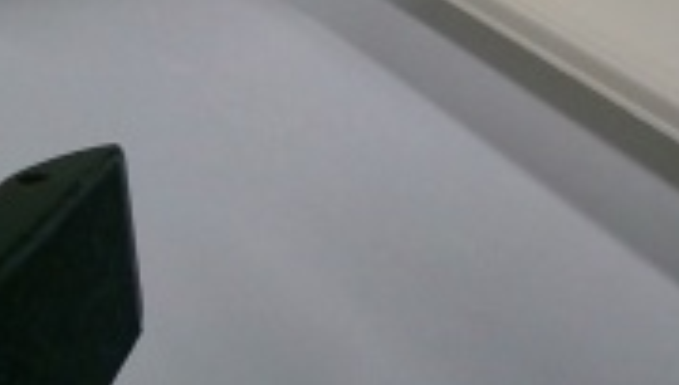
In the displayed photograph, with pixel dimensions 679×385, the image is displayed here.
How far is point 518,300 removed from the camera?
15.0cm

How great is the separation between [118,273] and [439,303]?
0.245 ft

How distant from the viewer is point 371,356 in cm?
14.7

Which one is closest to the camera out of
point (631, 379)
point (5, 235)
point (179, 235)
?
point (5, 235)

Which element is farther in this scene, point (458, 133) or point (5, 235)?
point (458, 133)

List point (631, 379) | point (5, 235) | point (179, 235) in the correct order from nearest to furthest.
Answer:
point (5, 235) < point (631, 379) < point (179, 235)

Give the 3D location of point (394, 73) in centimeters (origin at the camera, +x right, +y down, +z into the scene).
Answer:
(1.3, -2.8, 18.9)

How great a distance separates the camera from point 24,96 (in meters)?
0.20

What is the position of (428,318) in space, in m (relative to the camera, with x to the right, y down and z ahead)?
(0.016, 0.023, 0.150)

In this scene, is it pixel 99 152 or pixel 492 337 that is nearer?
pixel 99 152

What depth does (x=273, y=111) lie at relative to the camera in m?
0.19

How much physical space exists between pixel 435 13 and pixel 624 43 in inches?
1.85

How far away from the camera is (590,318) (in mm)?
145

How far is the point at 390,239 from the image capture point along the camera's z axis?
0.16 metres

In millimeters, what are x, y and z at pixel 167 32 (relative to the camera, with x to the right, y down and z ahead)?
(-43, -41, 210)

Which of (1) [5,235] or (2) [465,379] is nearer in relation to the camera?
(1) [5,235]

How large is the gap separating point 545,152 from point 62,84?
115 millimetres

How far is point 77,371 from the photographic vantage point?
8.3 centimetres

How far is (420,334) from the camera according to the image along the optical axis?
0.487 ft

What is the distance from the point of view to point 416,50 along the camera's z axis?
0.19 metres

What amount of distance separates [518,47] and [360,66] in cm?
3.8

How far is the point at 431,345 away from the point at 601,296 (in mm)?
32

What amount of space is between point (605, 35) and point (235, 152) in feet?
0.29
